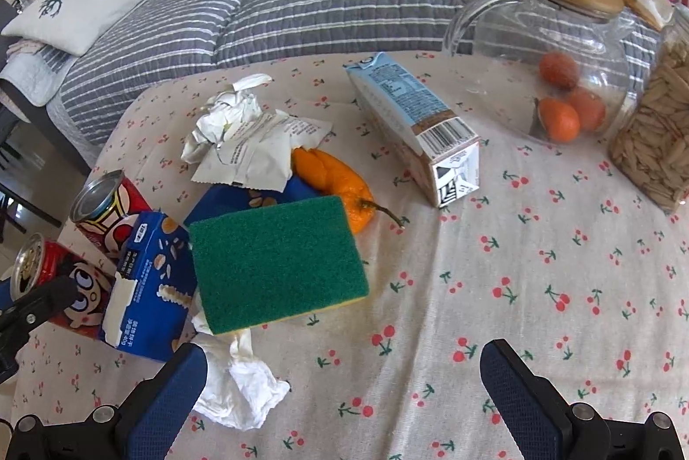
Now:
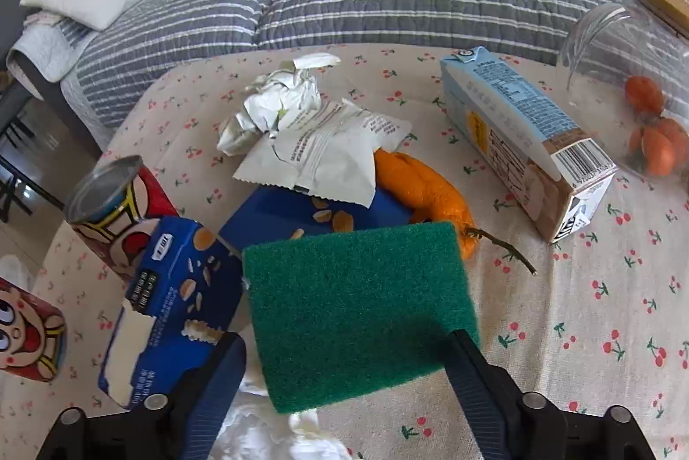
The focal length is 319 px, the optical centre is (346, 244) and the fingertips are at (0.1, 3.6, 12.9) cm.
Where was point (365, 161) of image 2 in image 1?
[282, 158]
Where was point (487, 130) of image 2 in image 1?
[379, 122]
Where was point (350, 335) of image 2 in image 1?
[259, 277]
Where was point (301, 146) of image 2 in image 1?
[237, 152]
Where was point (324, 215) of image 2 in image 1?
[256, 201]
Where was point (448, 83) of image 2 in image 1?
[353, 87]
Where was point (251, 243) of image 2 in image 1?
[194, 221]
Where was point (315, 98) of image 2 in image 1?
[255, 111]
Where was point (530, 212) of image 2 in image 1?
[419, 183]
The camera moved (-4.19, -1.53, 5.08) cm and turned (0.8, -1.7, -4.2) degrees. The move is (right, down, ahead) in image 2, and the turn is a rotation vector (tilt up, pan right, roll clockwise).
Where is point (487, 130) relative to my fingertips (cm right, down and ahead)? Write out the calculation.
Same point in image 1: (379, 122)
Lens distortion: too large to triangulate
Estimated depth ≈ 15.2 cm
Right of the camera ≈ 7.6 cm
Down from the camera ≈ -6.1 cm
Offset = (right, down, depth) - fingertips = (7.6, -6.1, 15.2) - (0.1, 3.6, 12.9) = (7.5, -9.7, 2.3) cm
Between the fingers? no
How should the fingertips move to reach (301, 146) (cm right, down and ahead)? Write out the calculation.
Same point in image 1: (237, 152)
Lens distortion: too large to triangulate
Estimated depth ≈ 16.0 cm
Right of the camera ≈ -2.4 cm
Down from the camera ≈ -5.1 cm
Offset = (right, down, depth) - fingertips = (-2.4, -5.1, 16.0) - (0.1, 3.6, 12.9) = (-2.5, -8.7, 3.1) cm
Between the fingers? no
